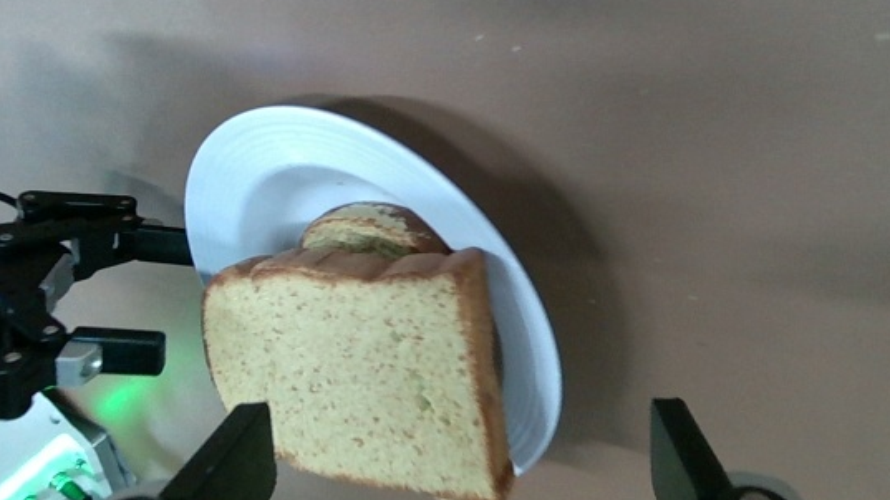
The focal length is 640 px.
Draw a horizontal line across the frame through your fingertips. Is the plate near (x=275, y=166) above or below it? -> In the frame, the plate near (x=275, y=166) is above the fingertips.
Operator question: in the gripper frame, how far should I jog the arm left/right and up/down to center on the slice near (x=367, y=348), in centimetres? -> To center the slice near (x=367, y=348) on the tool axis, the gripper moves 4.7 cm to the left and 2.5 cm down.
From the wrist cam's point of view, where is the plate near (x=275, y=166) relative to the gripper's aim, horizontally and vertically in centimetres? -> Roughly 9.4 cm to the left and 4.9 cm up.
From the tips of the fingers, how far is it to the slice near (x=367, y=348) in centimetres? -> My estimate: 11.8 cm.
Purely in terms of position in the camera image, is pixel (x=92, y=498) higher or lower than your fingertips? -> Pixel (x=92, y=498) is lower in the camera image.
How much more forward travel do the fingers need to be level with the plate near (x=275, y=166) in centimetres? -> Approximately 13.9 cm.
